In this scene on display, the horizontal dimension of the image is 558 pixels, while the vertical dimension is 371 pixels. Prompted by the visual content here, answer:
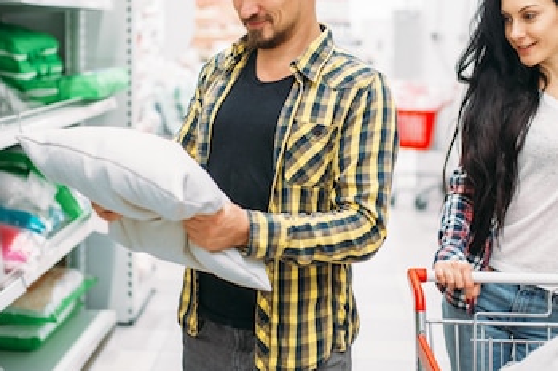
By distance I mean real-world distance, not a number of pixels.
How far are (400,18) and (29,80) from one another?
617 cm

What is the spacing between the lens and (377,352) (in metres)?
4.11

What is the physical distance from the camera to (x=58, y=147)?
59.2 inches

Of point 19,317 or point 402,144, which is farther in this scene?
point 402,144

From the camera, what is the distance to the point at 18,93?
330 cm

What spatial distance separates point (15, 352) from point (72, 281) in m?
0.39

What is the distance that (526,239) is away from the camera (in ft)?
6.64

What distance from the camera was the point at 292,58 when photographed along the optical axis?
5.84 ft

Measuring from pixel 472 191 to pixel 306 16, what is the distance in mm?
637

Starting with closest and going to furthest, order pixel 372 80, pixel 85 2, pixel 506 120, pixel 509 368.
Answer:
pixel 509 368
pixel 372 80
pixel 506 120
pixel 85 2

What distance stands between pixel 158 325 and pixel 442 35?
509cm

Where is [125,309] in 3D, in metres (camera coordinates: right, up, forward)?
(-0.77, -0.62, 4.34)

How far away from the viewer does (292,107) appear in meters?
1.70

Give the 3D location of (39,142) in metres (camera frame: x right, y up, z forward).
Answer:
(-0.42, 0.08, 1.52)

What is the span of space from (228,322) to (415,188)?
629 centimetres

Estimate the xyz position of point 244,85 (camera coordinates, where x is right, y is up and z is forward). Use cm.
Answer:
(-7, 21, 182)

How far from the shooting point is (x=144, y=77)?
4557 mm

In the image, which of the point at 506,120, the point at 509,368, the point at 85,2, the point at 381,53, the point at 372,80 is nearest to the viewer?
the point at 509,368

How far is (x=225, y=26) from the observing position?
12.6m

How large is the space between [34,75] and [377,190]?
212 cm

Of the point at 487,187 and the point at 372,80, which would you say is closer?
the point at 372,80

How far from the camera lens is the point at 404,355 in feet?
13.4

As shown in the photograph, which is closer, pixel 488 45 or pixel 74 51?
pixel 488 45
